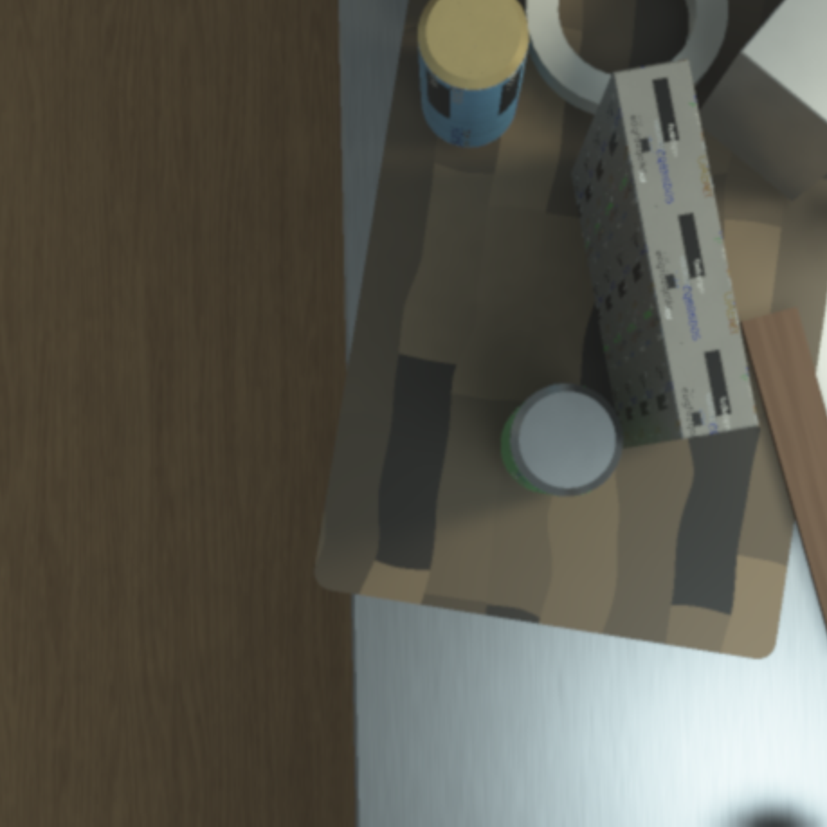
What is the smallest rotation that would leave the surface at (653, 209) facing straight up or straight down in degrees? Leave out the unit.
0
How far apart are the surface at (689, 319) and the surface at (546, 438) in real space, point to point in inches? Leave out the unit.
4
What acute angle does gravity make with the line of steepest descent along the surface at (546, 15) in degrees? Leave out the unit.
90
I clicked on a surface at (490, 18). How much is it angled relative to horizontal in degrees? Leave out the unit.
0
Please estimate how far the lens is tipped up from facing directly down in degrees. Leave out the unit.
3
